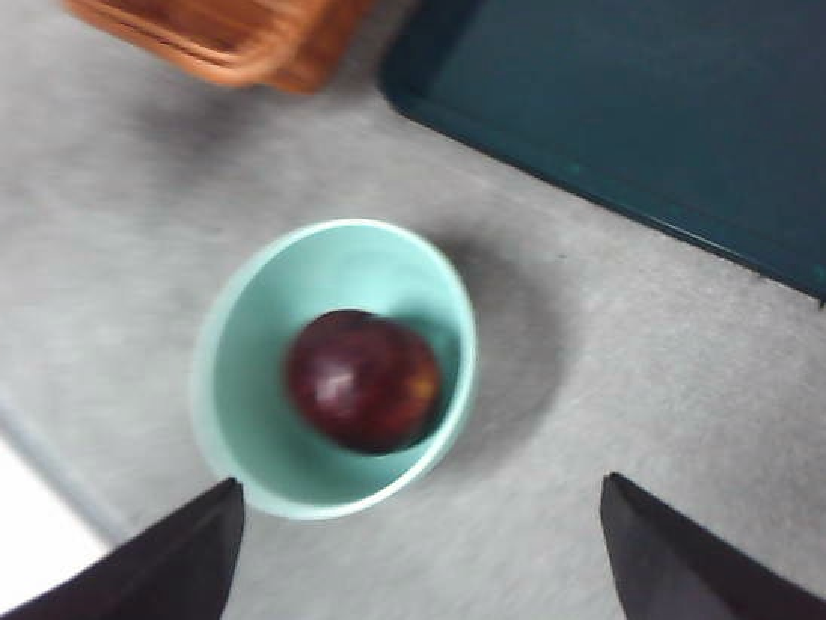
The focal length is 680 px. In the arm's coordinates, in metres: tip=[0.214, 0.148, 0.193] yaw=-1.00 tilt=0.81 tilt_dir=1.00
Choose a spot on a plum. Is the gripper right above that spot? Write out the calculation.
Plum: pixel (365, 382)
Where the gripper would land: (588, 545)
Gap right in the picture: about -0.069 m
Gap up in the picture: about 0.057 m
Picture right, in the arm's axes = (cos(yaw), sin(yaw)) = (cos(-1.00), sin(-1.00)) = (0.540, -0.841)
Picture up, in the arm's axes = (-sin(yaw), cos(yaw)) = (0.841, 0.540)
Move = gap right * picture right + gap up * picture up = -0.069 * (0.540, -0.841) + 0.057 * (0.841, 0.540) = (0.011, 0.089) m
New position = tip + move = (0.214, 0.148) + (0.011, 0.089) = (0.225, 0.237) m
Distance to move = sqrt(0.011^2 + 0.089^2) = 0.090 m
Lined up (within 0.02 m)? 0.090 >= 0.02, so no
